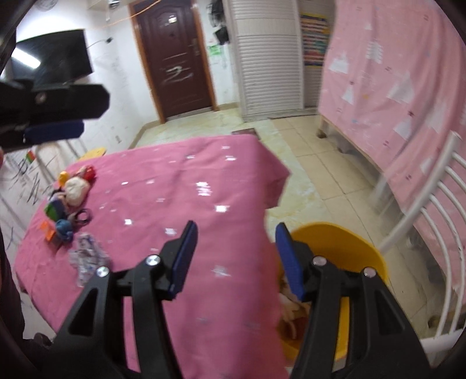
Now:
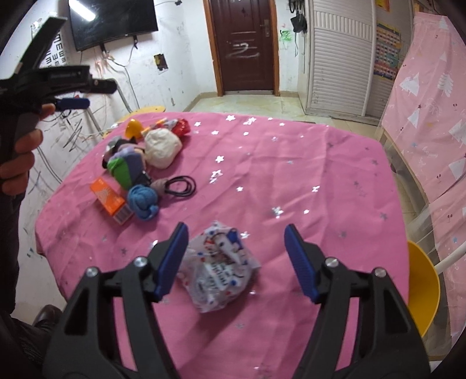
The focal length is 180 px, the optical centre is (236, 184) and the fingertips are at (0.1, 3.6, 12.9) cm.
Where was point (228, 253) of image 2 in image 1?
[87, 250]
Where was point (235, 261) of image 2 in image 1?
[91, 254]
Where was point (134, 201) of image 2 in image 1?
[58, 230]
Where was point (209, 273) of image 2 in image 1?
[81, 263]
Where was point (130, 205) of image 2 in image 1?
[57, 233]
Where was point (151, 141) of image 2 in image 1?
[68, 188]
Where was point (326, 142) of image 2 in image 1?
[183, 155]
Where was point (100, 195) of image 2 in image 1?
[45, 231]
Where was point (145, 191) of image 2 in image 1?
[63, 222]
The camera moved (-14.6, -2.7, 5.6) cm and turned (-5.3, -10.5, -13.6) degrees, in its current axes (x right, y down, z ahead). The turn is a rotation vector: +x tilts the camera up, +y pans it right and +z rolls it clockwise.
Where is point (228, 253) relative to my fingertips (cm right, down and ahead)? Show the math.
Match in image 1: (87, 250)
Lens distortion: too large to triangulate
Depth by eye ≈ 11.8 cm
Right of the camera ≈ -0.5 cm
Down from the camera ≈ 4.8 cm
Offset = (right, down, depth) - fingertips = (-0.5, 4.8, 11.8) - (0.1, 3.6, 12.9) = (-0.6, 1.2, -1.1) cm
Would closing now pinch that exact spot? yes
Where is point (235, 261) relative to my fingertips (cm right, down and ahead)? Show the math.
Match in image 1: (91, 254)
Lens distortion: too large to triangulate
Depth by eye ≈ 11.8 cm
Right of the camera ≈ 0.0 cm
Down from the camera ≈ 5.4 cm
Offset = (right, down, depth) - fingertips = (0.0, 5.4, 11.8) - (0.1, 3.6, 12.9) = (-0.1, 1.8, -1.1) cm
Would closing now pinch that exact spot? maybe
